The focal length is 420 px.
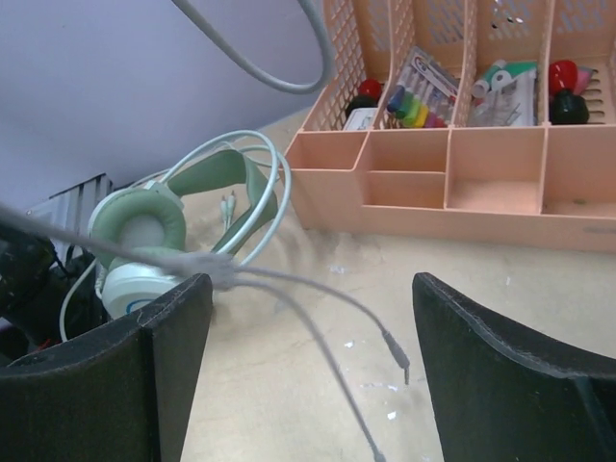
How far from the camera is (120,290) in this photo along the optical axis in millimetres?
363

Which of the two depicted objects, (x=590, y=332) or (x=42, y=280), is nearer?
(x=590, y=332)

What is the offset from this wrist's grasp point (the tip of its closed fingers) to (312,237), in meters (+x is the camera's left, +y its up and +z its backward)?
(-0.004, 0.011, -0.322)

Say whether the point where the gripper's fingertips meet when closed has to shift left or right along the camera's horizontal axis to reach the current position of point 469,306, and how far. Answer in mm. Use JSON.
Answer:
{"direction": "right", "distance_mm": 41}

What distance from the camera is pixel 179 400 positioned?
114 mm

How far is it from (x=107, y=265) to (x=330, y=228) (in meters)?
0.241

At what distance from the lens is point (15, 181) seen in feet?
2.168

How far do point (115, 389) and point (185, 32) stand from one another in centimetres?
62.8

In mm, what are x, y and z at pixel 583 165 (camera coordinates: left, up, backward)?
(-248, 59, -368)

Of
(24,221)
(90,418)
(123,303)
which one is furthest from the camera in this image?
(24,221)

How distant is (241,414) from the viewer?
1.154ft

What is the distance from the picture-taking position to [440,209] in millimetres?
419

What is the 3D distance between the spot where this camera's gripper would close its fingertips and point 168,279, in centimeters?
24.6

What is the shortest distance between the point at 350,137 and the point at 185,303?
34.8 cm

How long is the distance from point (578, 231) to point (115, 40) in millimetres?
611

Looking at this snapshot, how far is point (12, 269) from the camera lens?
1.258ft

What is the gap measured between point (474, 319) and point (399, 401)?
253 millimetres

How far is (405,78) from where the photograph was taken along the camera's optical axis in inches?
19.37

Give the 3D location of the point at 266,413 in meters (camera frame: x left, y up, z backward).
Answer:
(0.035, -0.152, -0.345)

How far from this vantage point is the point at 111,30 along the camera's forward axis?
57.6cm

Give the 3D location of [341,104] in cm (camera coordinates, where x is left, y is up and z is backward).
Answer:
(-4.5, 16.9, -56.0)

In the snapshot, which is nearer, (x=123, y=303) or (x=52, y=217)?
(x=123, y=303)

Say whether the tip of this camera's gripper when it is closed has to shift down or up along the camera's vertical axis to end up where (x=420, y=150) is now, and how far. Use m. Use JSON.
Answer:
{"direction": "up", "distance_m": 0.098}

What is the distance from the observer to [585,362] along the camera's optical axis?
7.0 centimetres

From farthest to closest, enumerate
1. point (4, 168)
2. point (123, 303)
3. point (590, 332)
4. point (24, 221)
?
point (4, 168) → point (24, 221) → point (123, 303) → point (590, 332)

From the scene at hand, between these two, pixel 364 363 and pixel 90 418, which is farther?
pixel 364 363

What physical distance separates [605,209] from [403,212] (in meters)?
0.189
